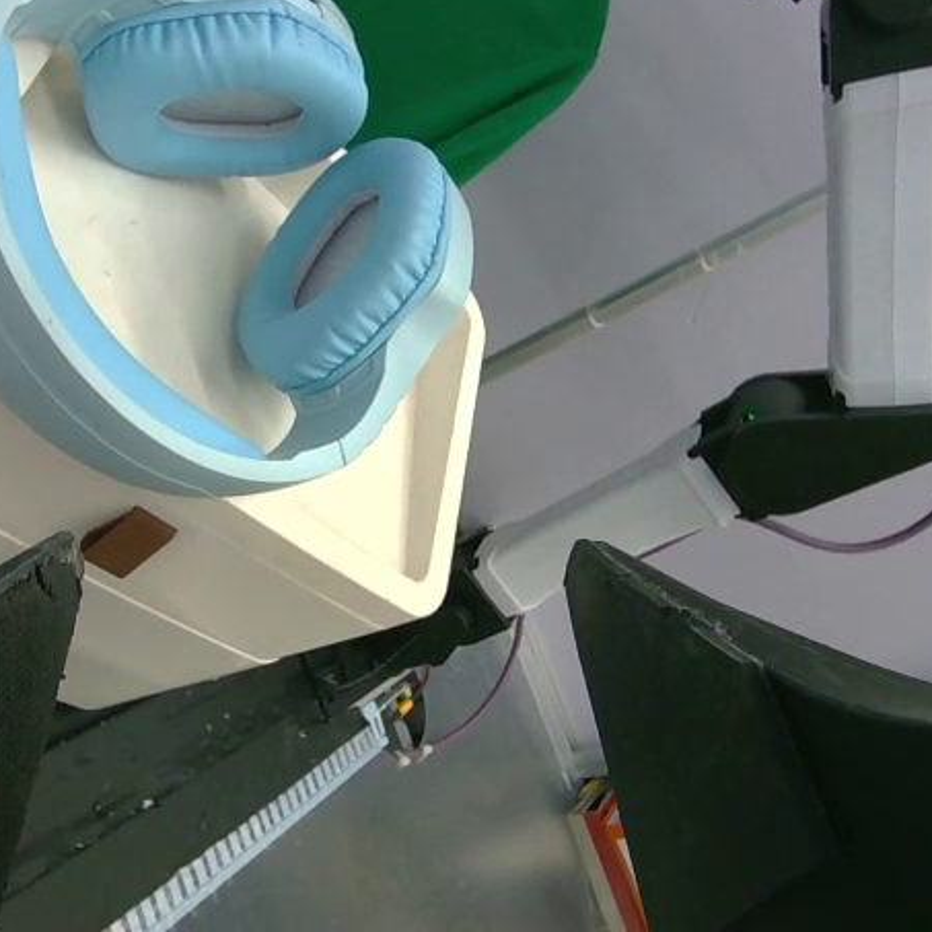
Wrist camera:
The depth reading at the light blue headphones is 10.2 inches.
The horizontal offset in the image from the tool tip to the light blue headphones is 1.4 inches to the left.
